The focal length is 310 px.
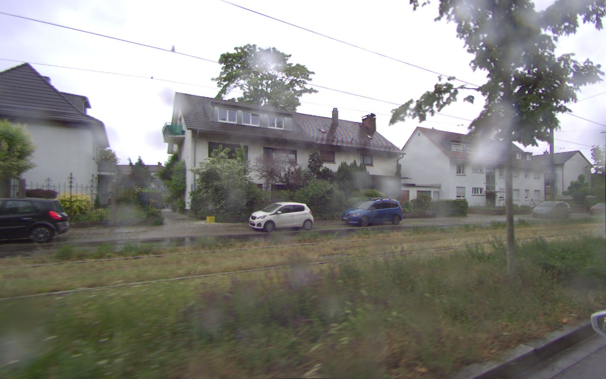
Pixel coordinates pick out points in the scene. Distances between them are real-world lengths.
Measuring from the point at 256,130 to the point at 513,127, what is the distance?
22077mm

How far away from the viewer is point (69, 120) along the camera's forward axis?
70.5ft

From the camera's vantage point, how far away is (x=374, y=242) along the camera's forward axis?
32.3 feet

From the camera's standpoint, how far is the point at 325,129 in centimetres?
3079

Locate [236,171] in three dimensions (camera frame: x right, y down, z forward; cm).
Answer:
(-407, -117, 1841)

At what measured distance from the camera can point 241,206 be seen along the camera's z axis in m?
20.0

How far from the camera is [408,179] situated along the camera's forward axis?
141ft

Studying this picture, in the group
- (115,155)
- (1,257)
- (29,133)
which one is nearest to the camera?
(1,257)

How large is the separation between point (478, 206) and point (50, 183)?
38.7 m

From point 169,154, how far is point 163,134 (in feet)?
6.84

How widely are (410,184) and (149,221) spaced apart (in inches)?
1128

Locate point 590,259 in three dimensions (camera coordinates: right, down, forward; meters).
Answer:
(4.92, 1.11, 5.36)

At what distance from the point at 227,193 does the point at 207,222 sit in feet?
6.72

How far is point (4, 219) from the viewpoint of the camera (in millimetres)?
10956

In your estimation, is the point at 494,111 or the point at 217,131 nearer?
the point at 494,111

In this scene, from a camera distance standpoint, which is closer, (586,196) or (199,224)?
(199,224)

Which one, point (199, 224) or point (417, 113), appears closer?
point (417, 113)

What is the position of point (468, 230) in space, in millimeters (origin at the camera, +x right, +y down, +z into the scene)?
(7733, 1741, 14694)

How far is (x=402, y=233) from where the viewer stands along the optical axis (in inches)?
543

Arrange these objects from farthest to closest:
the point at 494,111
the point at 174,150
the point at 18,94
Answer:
the point at 174,150 > the point at 18,94 > the point at 494,111

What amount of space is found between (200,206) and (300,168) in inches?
375

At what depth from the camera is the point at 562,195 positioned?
5386cm

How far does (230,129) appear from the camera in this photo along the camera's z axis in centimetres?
2365
